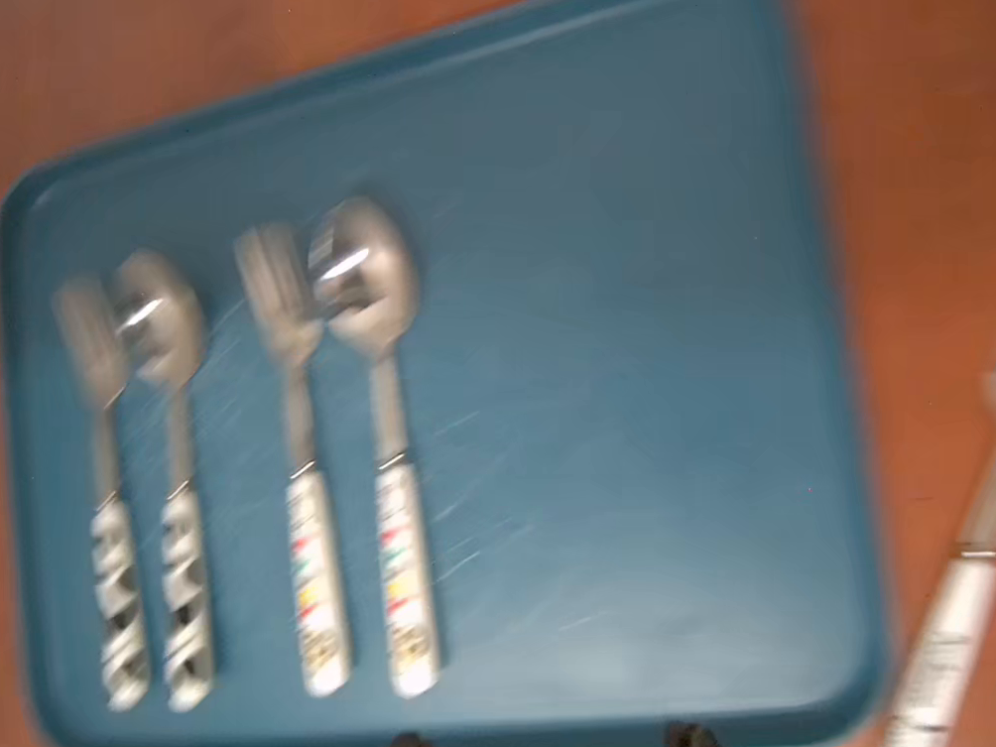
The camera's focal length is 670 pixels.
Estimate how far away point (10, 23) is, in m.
0.352
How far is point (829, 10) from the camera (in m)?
0.250
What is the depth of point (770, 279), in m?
0.249
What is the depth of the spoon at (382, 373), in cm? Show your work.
True size ≈ 18.6 cm
Edge pixels: (348, 200), (440, 662)
Size in pixels = sqrt((440 - 348)^2 + (662 - 200)^2) = 471 px
Distance from the camera = focal length * true size / size in pixels = 670 * 18.6 / 471 = 26.5 cm
